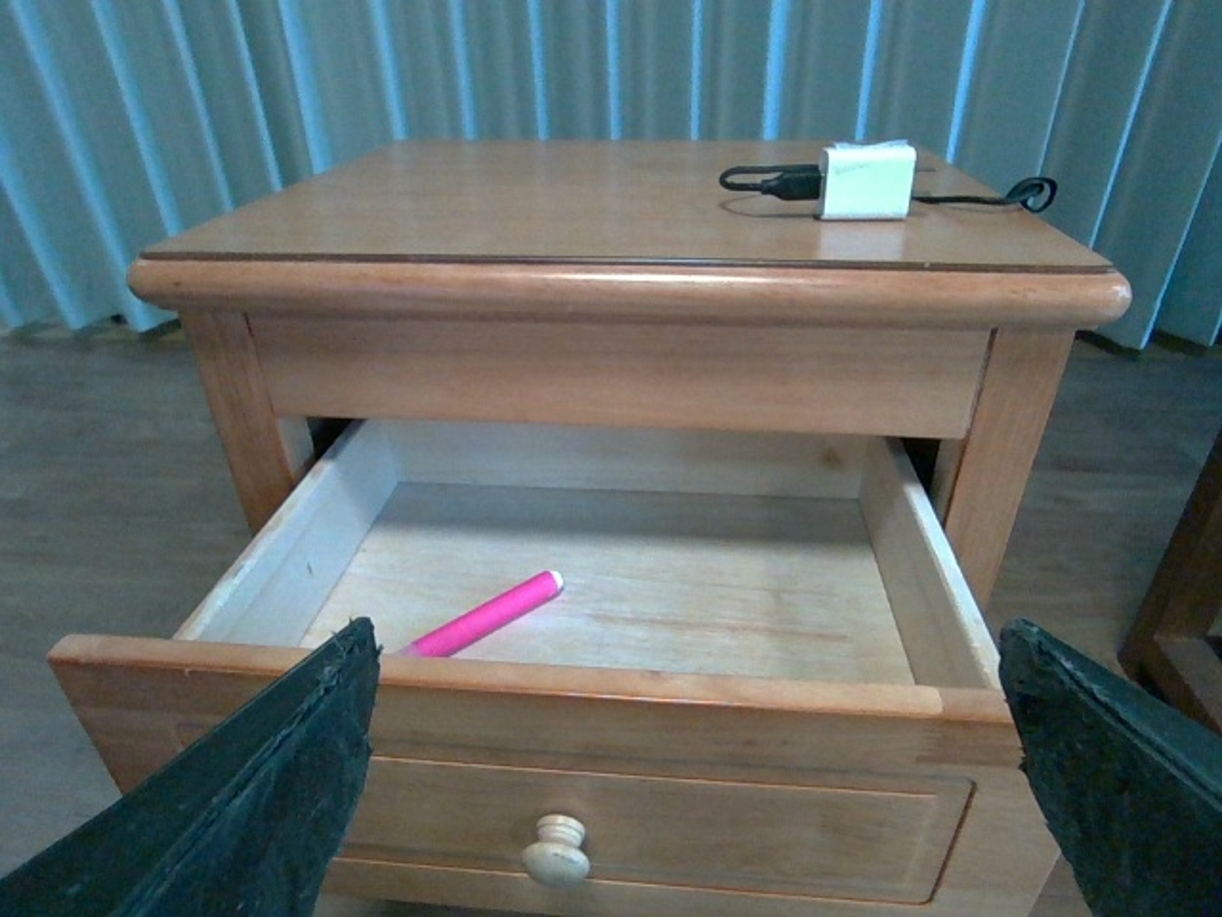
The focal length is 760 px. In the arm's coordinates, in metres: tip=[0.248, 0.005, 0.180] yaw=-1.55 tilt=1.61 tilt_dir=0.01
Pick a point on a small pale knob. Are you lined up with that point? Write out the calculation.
Small pale knob: at (554, 860)
Spot straight below the gripper: below the picture
Gap right in the picture ≈ -0.034 m
Gap up in the picture ≈ 0.096 m
Picture right, in the arm's axes = (cos(yaw), sin(yaw)) = (cos(-1.55), sin(-1.55)) = (0.021, -1.000)
Picture up, in the arm's axes = (-sin(yaw), cos(yaw)) = (1.000, 0.021)
Move = gap right · picture right + gap up · picture up = -0.034 · (0.021, -1.000) + 0.096 · (1.000, 0.021) = (0.095, 0.036) m
New position = tip + move = (0.248, 0.005) + (0.095, 0.036) = (0.343, 0.041) m
Distance to move = √(0.095² + 0.036²) = 0.102 m
Lined up (within 0.02 m)? 0.102 ≥ 0.02, so no
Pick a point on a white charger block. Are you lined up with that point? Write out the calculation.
White charger block: at (867, 180)
Spot straight below the gripper: below the picture
Gap right in the picture ≈ 0.130 m
Gap up in the picture ≈ 0.354 m
Picture right, in the arm's axes = (cos(yaw), sin(yaw)) = (cos(-1.55), sin(-1.55)) = (0.021, -1.000)
Picture up, in the arm's axes = (-sin(yaw), cos(yaw)) = (1.000, 0.021)
Move = gap right · picture right + gap up · picture up = 0.130 · (0.021, -1.000) + 0.354 · (1.000, 0.021) = (0.357, -0.123) m
New position = tip + move = (0.248, 0.005) + (0.357, -0.123) = (0.605, -0.118) m
Distance to move = √(0.357² + (-0.123)²) = 0.378 m
Lined up (within 0.02 m)? 0.378 ≥ 0.02, so no
